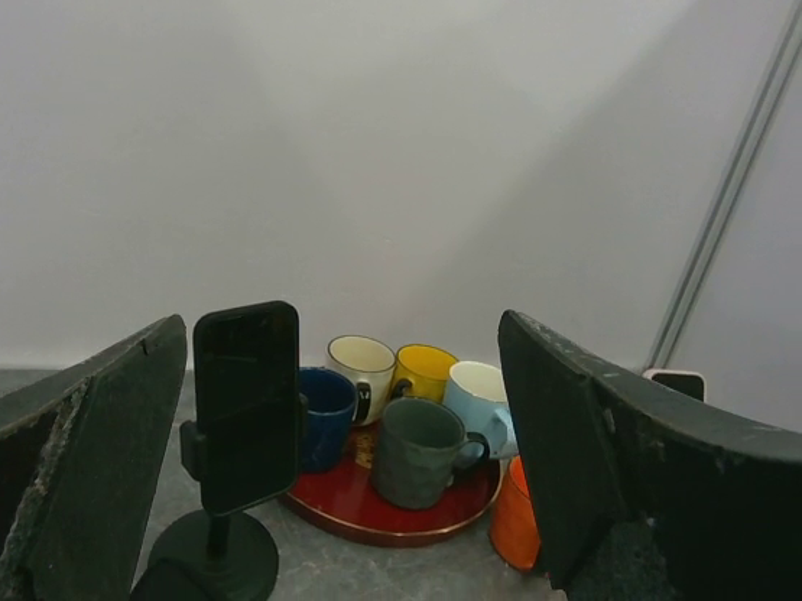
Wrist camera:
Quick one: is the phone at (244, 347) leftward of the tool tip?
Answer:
yes
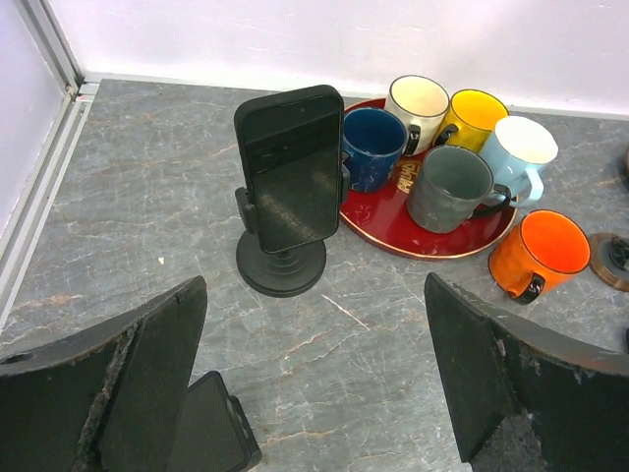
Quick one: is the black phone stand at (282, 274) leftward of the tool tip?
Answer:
yes
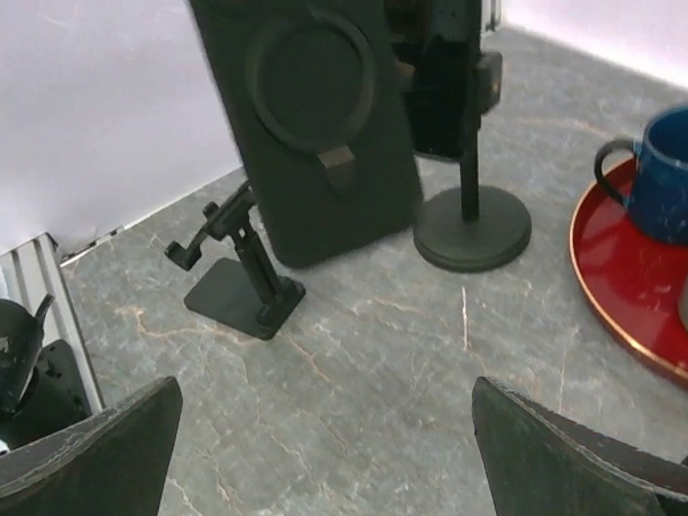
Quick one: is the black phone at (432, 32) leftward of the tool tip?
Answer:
no
